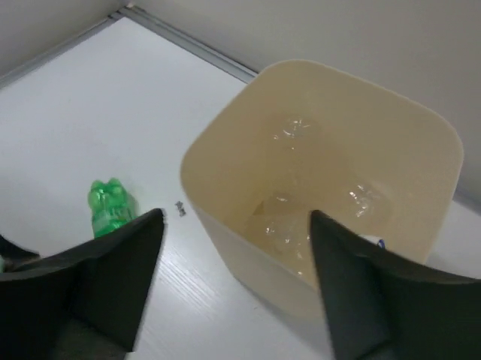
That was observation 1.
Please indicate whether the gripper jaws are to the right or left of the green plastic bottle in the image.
right
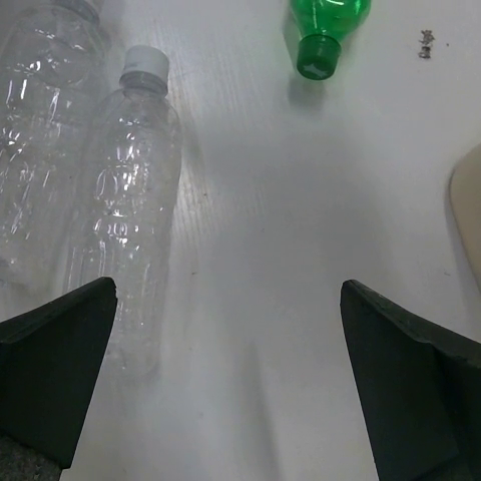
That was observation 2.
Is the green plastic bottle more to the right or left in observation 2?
right
